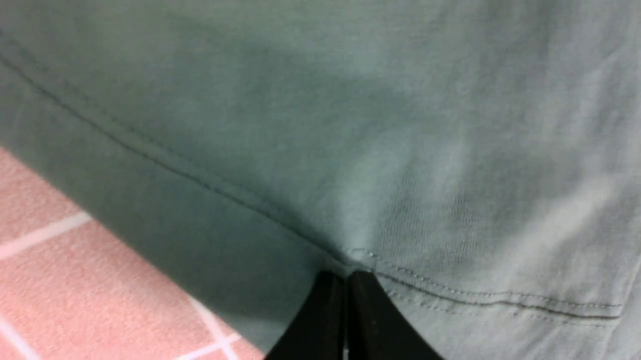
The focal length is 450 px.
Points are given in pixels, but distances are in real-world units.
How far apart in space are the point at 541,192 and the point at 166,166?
0.107 metres

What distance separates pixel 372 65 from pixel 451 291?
6.7 cm

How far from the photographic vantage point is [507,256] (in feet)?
0.445

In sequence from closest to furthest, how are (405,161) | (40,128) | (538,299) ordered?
(40,128), (405,161), (538,299)

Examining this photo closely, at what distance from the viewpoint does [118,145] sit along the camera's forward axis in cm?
9.8

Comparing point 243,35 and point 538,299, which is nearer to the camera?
point 243,35

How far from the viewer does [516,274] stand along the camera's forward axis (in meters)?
0.139

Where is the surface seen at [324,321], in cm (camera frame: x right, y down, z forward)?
(-0.1, 2.6, 8.9)

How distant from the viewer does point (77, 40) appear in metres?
0.092

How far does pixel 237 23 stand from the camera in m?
0.100

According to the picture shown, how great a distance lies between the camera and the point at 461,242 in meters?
0.128

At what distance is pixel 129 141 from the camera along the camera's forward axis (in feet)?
0.322

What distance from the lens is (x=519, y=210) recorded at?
136 mm

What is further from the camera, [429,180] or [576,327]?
[576,327]

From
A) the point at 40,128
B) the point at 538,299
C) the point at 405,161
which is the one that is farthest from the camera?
the point at 538,299

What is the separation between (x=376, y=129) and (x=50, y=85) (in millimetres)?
72

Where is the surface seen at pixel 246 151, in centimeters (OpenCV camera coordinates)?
(-1.9, -0.9, 10.5)

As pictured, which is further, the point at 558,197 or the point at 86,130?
the point at 558,197

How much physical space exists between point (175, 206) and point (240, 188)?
15 mm

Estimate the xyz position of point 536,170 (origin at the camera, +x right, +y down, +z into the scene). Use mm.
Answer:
(61, -5, 136)

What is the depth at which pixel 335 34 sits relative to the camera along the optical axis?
10.7cm

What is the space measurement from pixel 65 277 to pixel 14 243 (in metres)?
0.013
